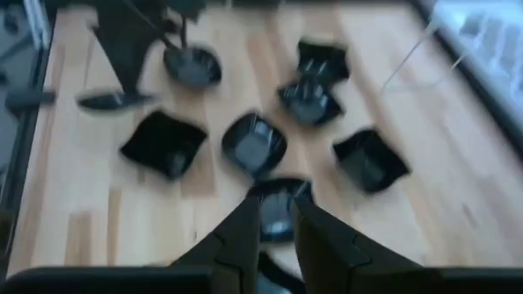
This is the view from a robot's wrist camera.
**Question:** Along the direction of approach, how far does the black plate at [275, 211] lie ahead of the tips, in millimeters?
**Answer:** 198 mm.

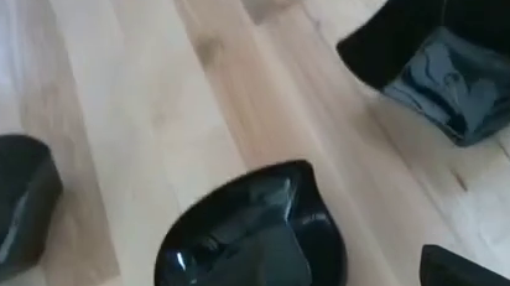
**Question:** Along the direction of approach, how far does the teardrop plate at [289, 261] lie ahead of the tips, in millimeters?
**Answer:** 55 mm.

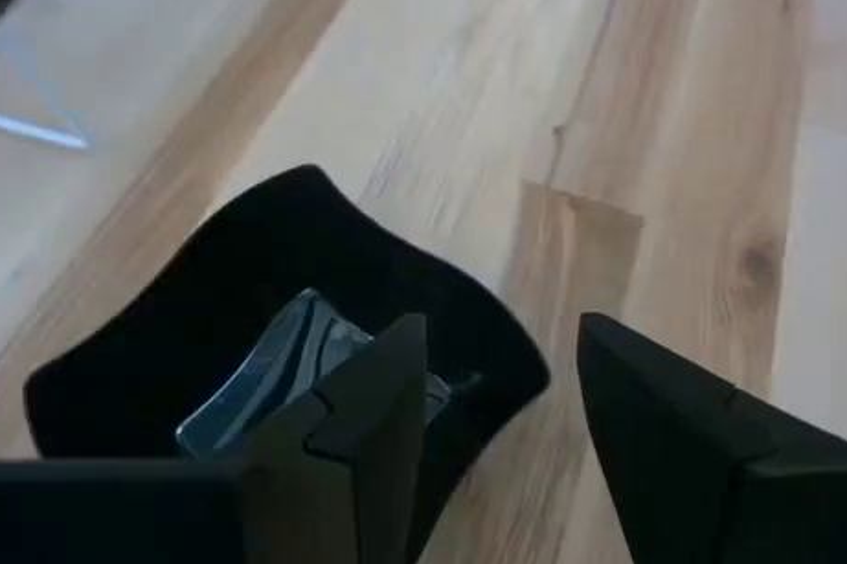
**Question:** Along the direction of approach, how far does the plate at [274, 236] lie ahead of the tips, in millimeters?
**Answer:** 67 mm.

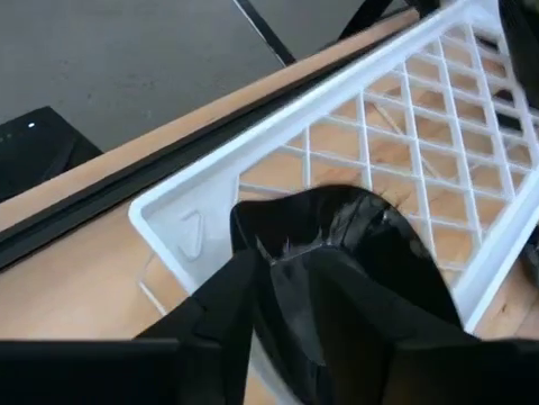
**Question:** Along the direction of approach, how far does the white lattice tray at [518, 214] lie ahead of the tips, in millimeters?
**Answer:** 111 mm.

